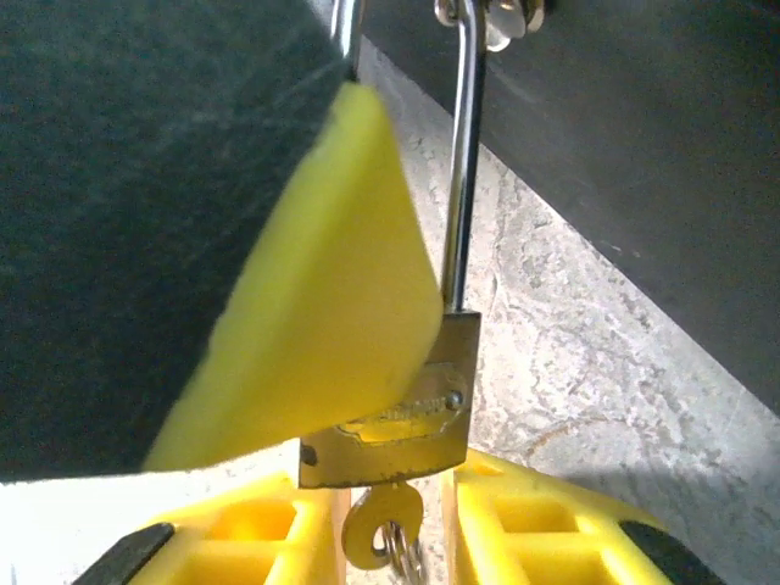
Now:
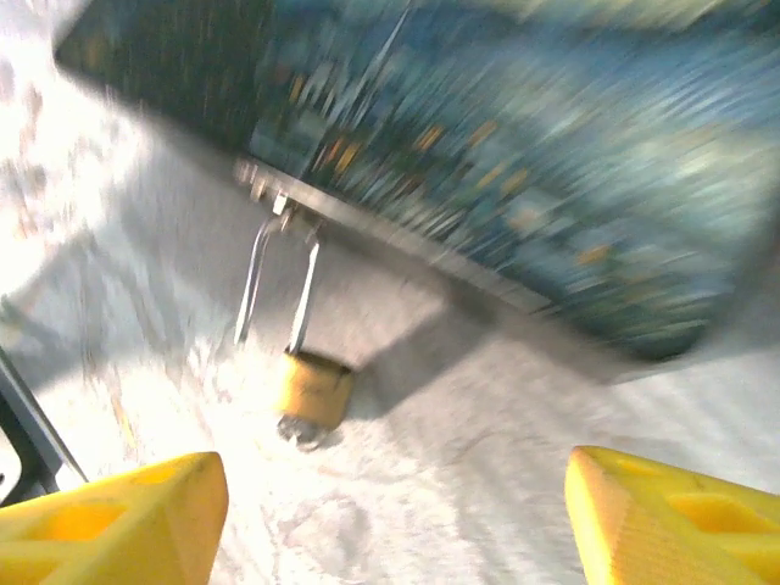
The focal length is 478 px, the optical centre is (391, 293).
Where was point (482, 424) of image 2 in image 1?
[592, 398]
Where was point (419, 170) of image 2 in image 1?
out of view
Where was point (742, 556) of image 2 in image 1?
on the gripper
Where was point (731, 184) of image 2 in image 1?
out of view
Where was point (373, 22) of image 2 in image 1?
out of view
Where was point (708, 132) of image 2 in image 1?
out of view
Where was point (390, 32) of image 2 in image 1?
out of view
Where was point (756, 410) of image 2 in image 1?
out of view
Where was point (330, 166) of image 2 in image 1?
out of view
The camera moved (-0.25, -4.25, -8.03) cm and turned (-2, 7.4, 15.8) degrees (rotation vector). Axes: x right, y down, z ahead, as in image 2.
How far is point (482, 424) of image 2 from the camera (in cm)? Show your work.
Match in image 1: (592, 398)
Lens distortion: small
Corrected for the turn = (592, 398) rotated by (2, -7.4, -15.8) degrees = (540, 329)
Disparity in y = 329 − 424 = -95 px
Pixels from centre = 329 − 293 = 36 px
Depth = (focal length × move down − pixels from centre × move ahead) ÷ disparity = (478 × (-4.25) − 36 × (-8.03)) ÷ (-95) = (-2031.5 − (-289.08)) ÷ (-95) = -1742.42 ÷ (-95) = 18.3 cm
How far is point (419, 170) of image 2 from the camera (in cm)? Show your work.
Match in image 1: out of view, so can't triangulate
Depth ≈ 12.2 cm
